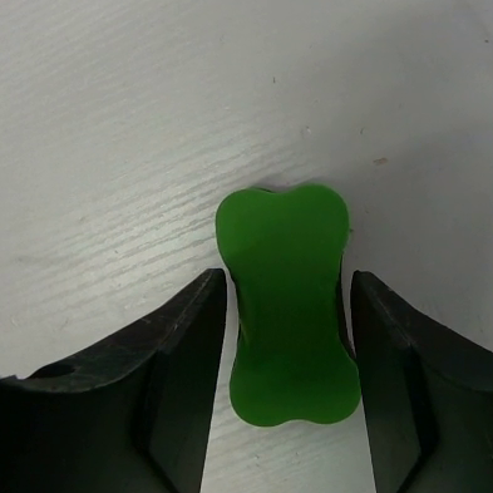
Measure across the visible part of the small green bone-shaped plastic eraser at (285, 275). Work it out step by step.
Real size ≈ 6.6 cm
Edge pixels: (280, 194), (294, 418)
Size in pixels = √((294 − 280)² + (418 − 194)²) = 224 px
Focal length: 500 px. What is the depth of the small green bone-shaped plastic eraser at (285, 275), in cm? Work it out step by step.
Depth = focal length × real size / size in pixels = 500 × 6.6 / 224 = 14.7 cm
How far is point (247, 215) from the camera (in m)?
0.142
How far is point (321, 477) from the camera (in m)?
0.167
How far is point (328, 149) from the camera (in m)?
0.156
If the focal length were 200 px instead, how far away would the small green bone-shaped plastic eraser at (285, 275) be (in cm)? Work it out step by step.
Depth = focal length × real size / size in pixels = 200 × 6.6 / 224 = 5.9 cm
